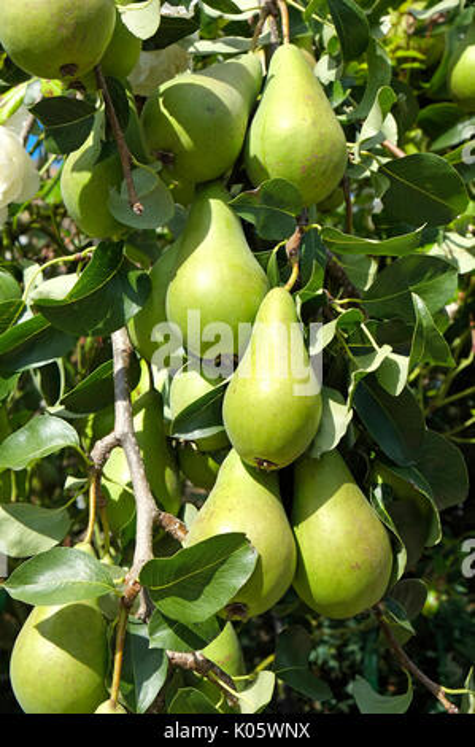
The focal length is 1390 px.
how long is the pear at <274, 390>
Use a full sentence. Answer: At full length, the pear at <274, 390> measures close to 10.7 centimetres.
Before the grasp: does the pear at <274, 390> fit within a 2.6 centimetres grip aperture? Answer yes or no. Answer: no
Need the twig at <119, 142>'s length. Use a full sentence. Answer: The longest measurement of the twig at <119, 142> is around 9.5 centimetres.
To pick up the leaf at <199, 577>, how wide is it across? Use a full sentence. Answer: The width of the leaf at <199, 577> is 4.0 centimetres.
